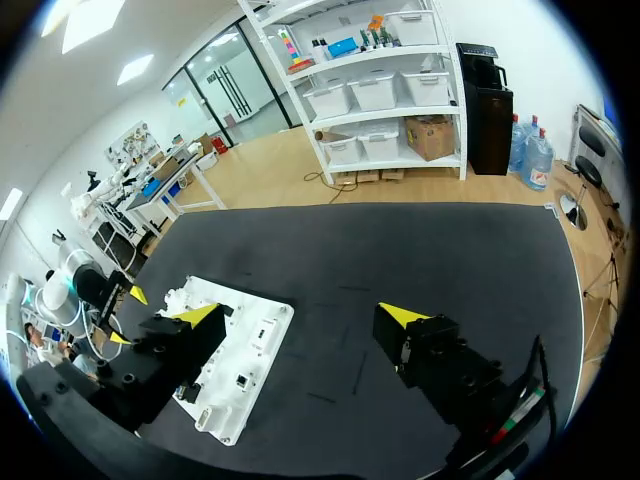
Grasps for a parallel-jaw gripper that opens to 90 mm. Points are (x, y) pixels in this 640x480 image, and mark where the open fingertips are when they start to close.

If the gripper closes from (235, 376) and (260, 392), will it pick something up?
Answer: Yes

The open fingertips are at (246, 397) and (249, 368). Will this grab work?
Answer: Yes

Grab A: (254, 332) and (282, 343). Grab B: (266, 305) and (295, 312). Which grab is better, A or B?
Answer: A

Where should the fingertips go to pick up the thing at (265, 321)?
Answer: [[264, 364], [267, 314]]

